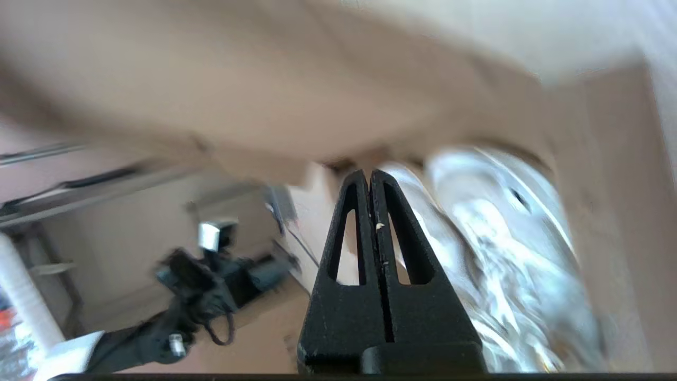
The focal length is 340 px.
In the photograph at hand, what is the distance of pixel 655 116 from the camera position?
20.9 centimetres

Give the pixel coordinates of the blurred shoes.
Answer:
(502, 238)

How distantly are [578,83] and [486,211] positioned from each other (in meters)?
0.14

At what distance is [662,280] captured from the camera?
224mm

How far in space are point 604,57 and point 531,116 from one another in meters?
0.07

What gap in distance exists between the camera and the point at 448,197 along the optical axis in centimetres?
35.2

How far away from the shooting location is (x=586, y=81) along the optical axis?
0.24m

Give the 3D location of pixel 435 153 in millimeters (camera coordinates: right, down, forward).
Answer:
(102, -41, 368)

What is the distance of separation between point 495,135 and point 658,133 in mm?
121

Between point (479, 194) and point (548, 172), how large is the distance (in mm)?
64

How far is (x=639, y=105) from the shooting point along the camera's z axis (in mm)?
214

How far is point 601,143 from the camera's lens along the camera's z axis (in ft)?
0.78

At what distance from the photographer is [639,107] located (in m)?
0.21

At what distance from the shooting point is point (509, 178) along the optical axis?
0.31 metres

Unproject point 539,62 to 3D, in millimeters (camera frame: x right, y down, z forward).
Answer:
(153, -100, 261)
